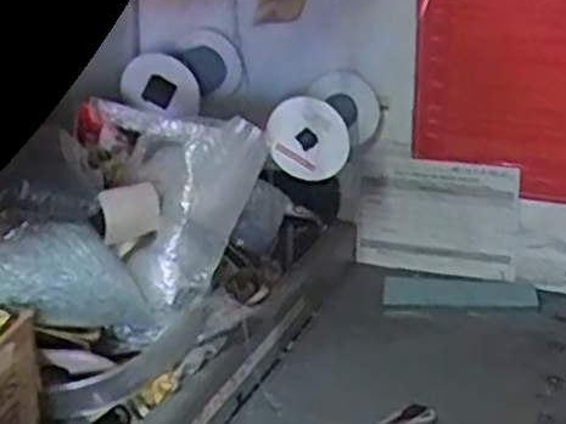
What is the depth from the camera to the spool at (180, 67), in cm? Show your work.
Edges: (126, 102), (239, 53)
Real size parallel to the image plane ≈ 19.9 cm
Apparent size = sqrt((239 - 126)^2 + (102 - 53)^2) = 123 px
Focal length ≈ 810 px
Depth = focal length * real size / apparent size = 810 * 19.9 / 123 = 131.0 cm
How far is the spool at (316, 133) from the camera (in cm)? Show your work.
Edges: (279, 169), (366, 82)
Real size parallel to the image plane ≈ 19.7 cm
Apparent size = sqrt((366 - 279)^2 + (169 - 82)^2) = 123 px
Depth = focal length * real size / apparent size = 810 * 19.7 / 123 = 129.7 cm
